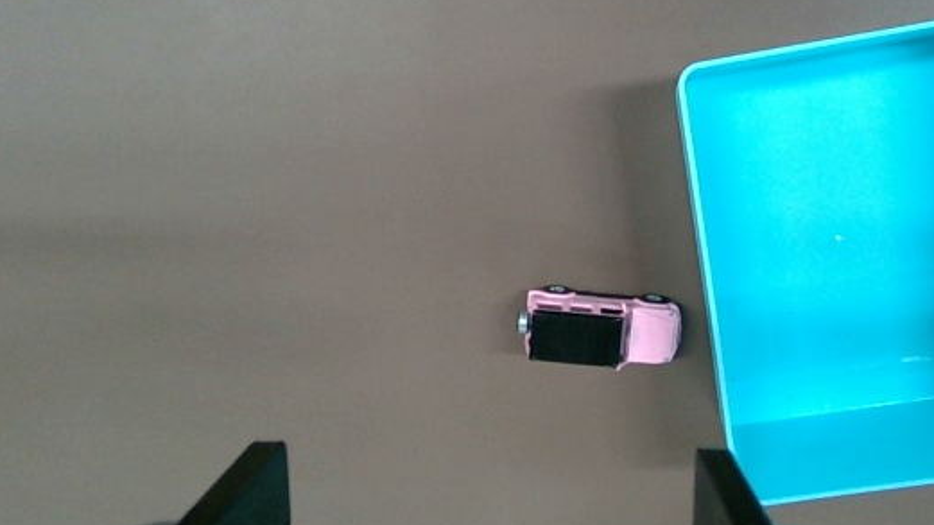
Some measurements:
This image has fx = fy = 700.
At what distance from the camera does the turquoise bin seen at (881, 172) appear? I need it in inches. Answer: 21.1 in.
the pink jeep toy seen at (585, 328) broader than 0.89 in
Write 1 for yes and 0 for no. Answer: 1
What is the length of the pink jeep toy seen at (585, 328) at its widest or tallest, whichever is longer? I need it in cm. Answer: 12.9 cm.
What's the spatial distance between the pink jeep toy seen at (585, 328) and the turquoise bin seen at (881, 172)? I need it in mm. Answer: 259 mm.
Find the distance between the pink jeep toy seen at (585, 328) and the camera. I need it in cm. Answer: 53.4 cm.
